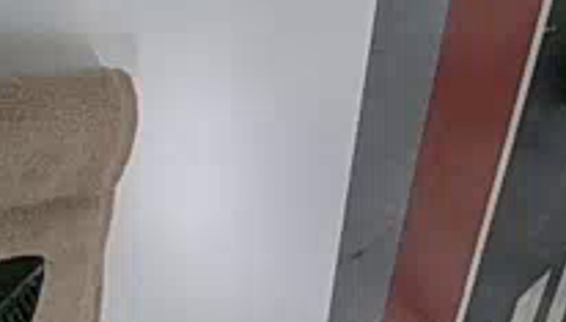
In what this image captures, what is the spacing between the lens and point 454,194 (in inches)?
109.06

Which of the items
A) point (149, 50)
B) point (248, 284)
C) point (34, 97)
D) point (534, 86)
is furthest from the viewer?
point (534, 86)

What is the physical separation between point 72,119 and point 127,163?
0.238 feet

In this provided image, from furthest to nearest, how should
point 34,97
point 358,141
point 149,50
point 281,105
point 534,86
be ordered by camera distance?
point 534,86, point 358,141, point 281,105, point 149,50, point 34,97

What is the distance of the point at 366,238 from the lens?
2.327m

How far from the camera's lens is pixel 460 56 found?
2.292m

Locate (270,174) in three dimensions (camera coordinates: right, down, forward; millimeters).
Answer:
(-9, 9, 449)

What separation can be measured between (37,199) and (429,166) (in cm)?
229.9

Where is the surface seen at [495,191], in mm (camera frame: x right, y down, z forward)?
(1100, 150, 3097)

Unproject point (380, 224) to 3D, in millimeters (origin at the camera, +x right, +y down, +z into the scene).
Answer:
(379, 240, 2352)

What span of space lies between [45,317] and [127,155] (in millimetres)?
103

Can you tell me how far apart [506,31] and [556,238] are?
2.362 metres

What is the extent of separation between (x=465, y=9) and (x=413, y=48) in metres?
0.331

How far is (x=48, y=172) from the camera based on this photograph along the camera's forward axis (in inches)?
11.25

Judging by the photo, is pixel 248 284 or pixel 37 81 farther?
pixel 248 284

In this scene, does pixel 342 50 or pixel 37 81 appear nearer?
pixel 37 81

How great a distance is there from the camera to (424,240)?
8.992 feet

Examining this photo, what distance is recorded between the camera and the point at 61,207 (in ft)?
1.036

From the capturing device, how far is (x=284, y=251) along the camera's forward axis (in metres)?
0.505

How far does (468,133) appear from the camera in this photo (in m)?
2.610

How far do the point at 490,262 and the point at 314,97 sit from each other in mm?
3316

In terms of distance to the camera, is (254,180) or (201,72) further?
(254,180)

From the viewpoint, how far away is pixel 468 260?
323.0cm
